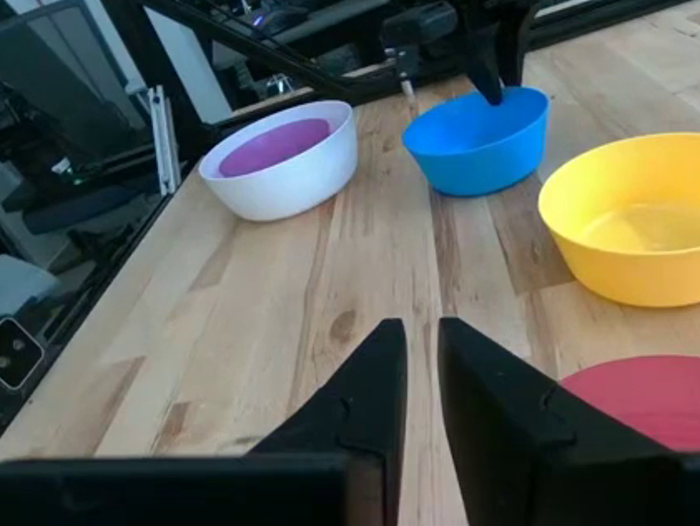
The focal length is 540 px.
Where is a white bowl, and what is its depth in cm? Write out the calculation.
Location: (271, 193)
Edges: (219, 196), (354, 129)
Size in pixels = √((354 - 219)² + (196 - 129)²) = 151 px
Real size ≈ 14.2 cm
Distance = focal length × real size / size in pixels = 540 × 14.2 / 151 = 50.8 cm
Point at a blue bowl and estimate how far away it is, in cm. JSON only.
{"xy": [471, 125], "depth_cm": 48.6}
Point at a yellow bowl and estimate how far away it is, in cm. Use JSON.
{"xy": [662, 203], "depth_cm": 34.0}
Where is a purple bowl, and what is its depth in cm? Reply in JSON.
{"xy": [296, 135], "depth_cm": 61.0}
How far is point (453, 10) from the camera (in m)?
0.39
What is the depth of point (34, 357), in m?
0.41
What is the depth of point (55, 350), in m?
0.44
